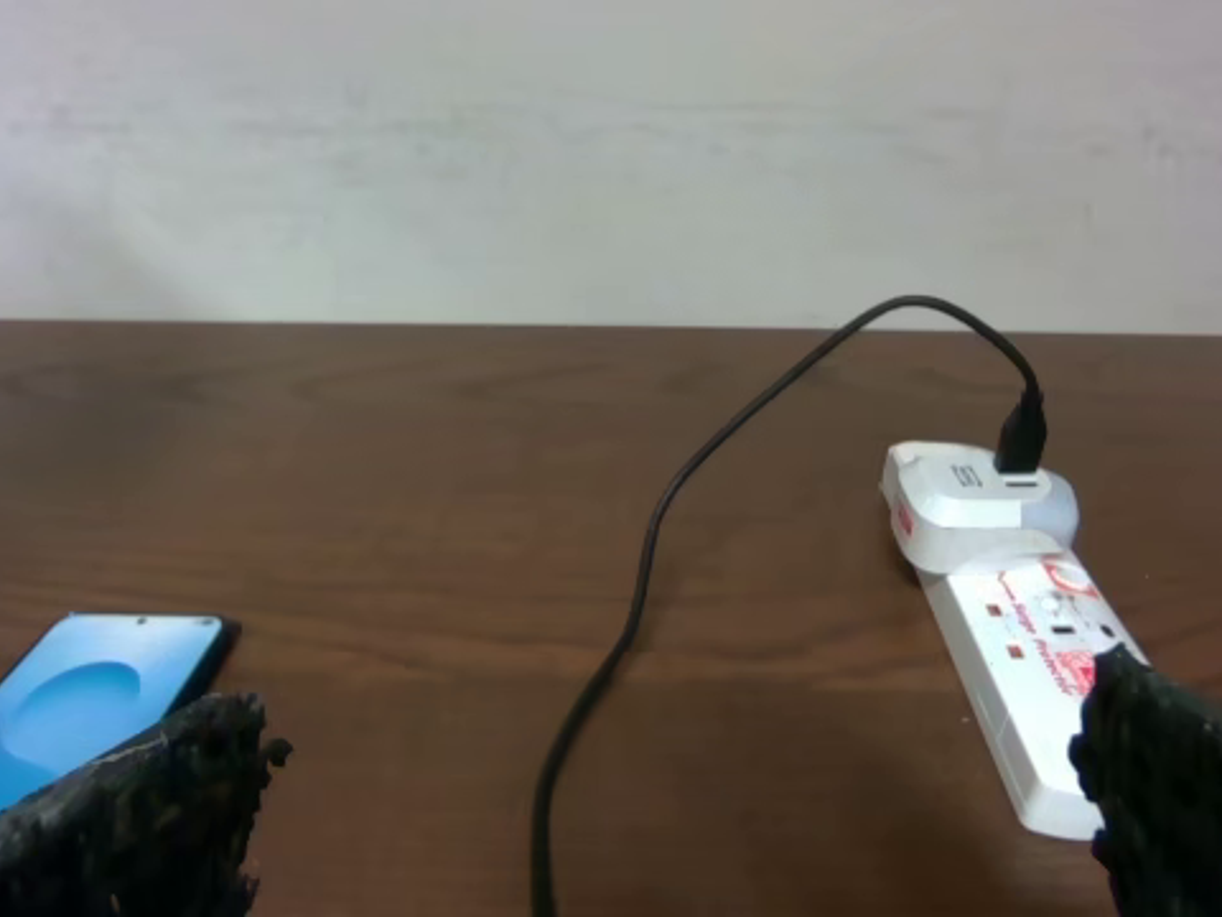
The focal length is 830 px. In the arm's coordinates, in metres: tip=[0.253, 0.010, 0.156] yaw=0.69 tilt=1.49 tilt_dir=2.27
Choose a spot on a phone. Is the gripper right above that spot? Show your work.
Phone: at (115, 666)
Where the gripper would land: below the picture
Offset right in the picture ≈ -0.203 m
Offset up in the picture ≈ 0.166 m
Picture right, in the arm's axes = (cos(yaw), sin(yaw)) = (cos(0.69), sin(0.69)) = (0.771, 0.637)
Picture up, in the arm's axes = (-sin(yaw), cos(yaw)) = (-0.637, 0.771)
Move = offset right × picture right + offset up × picture up = -0.203 × (0.771, 0.637) + 0.166 × (-0.637, 0.771) = (-0.262, -0.001) m
Target = tip + move = (0.253, 0.010) + (-0.262, -0.001) = (-0.009, 0.009) m
Distance to move = √((-0.262)² + (-0.001)²) = 0.262 m
Lined up (within 0.02 m)? 0.262 ≥ 0.02, so no
